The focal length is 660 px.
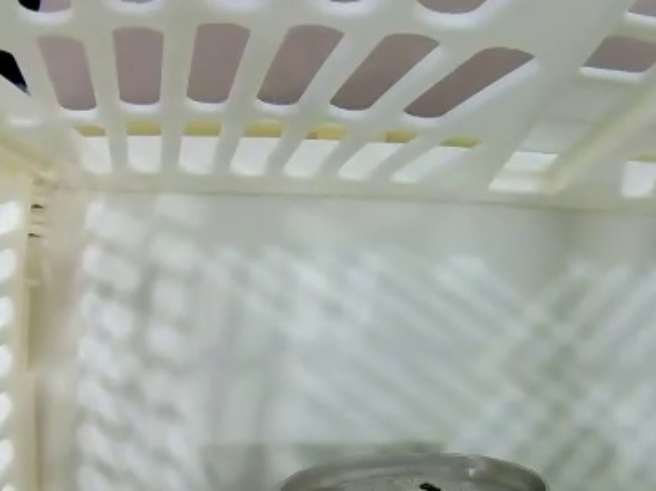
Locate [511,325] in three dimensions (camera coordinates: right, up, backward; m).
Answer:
(0.045, -0.019, -0.155)

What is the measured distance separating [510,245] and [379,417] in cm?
5.5

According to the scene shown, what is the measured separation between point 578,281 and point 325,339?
0.209 feet

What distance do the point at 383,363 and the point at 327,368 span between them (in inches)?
0.55

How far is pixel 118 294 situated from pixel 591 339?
0.12 meters

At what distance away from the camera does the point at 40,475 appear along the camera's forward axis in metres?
0.17

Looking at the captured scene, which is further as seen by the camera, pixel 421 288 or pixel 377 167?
pixel 421 288

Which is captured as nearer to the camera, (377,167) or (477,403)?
(377,167)

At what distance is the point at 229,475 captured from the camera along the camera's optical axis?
0.549 feet

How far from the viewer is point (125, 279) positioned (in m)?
0.16

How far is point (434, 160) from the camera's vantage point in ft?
0.42

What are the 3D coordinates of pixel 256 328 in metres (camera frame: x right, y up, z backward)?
(-0.018, -0.020, -0.159)

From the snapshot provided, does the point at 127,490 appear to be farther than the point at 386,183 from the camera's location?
Yes

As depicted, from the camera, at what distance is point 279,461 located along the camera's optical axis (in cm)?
16.6

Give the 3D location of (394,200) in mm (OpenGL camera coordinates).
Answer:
(15, 10, -150)

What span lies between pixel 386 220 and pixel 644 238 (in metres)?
0.06

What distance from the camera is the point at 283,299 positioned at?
157mm

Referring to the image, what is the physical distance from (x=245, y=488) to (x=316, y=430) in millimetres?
26

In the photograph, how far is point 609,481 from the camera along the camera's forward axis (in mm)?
155

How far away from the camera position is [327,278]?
0.15 metres

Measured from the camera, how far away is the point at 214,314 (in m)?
0.16
